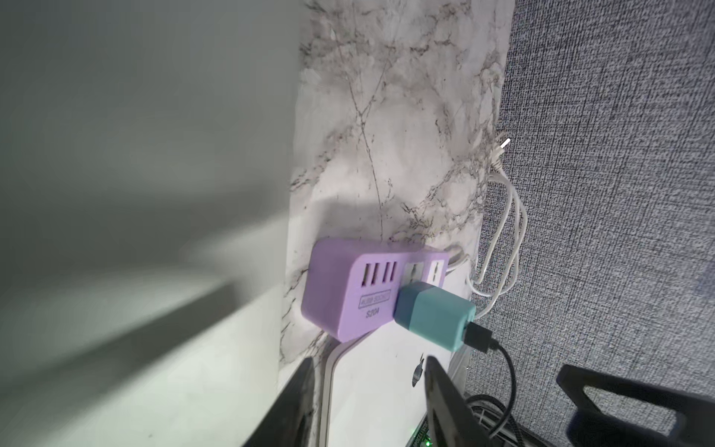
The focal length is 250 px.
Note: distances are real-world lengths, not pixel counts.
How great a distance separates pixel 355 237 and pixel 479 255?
397 mm

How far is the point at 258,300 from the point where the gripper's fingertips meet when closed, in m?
0.050

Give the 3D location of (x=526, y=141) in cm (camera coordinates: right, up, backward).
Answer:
(29.3, 14.5, -45.1)

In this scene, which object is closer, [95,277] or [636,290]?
[95,277]

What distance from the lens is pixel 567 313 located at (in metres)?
0.499

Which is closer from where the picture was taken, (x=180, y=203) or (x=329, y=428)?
(x=180, y=203)

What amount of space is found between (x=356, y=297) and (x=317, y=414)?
101 mm

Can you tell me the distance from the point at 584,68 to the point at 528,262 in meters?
0.323

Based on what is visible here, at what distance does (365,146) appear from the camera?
154mm

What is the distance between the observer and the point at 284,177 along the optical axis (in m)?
0.101

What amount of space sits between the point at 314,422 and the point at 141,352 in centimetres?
13.8

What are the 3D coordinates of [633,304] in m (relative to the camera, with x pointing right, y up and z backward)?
(0.467, -0.125, -0.432)

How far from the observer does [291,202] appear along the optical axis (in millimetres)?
119

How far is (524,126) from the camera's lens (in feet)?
1.462

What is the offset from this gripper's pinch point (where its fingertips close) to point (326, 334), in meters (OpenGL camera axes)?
(-0.025, -0.016, -0.069)

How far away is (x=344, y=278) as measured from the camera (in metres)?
0.126

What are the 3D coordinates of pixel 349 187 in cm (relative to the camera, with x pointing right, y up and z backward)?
(-0.8, 2.2, -15.0)

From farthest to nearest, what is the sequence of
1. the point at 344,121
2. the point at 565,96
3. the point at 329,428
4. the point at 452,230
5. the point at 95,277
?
the point at 565,96
the point at 452,230
the point at 329,428
the point at 344,121
the point at 95,277

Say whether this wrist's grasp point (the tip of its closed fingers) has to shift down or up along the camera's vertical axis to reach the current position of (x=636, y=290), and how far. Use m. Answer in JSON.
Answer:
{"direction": "down", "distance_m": 0.051}

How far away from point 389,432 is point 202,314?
0.871ft

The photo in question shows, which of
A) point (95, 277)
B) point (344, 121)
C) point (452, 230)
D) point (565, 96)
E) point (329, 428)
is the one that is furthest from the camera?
point (565, 96)

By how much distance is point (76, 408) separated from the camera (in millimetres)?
67

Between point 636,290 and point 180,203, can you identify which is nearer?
point 180,203

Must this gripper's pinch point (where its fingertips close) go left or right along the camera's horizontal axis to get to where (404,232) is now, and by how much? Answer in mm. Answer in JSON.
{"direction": "right", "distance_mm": 37}

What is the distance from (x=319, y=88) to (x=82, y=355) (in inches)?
4.67

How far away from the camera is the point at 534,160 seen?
0.452 meters

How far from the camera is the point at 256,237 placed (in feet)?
0.320
